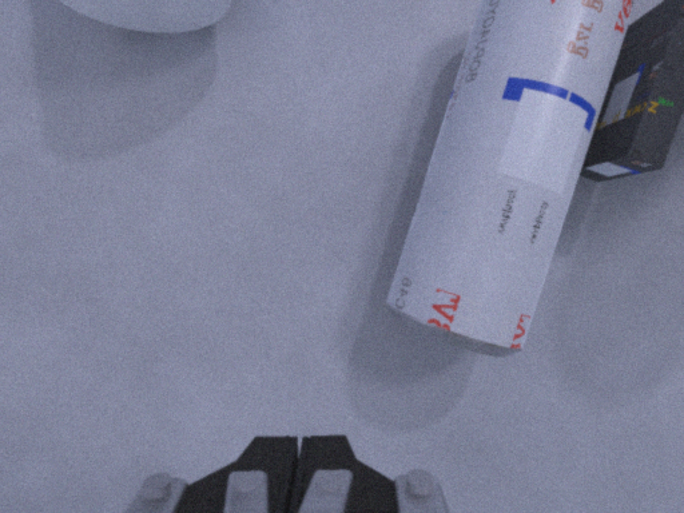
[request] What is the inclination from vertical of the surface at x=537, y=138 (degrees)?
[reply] 89
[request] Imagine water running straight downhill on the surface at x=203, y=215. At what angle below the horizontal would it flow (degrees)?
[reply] 0
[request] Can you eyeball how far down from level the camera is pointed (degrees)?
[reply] 87
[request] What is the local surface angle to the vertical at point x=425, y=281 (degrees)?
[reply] 43
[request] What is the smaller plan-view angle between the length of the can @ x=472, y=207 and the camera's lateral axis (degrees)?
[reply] 73
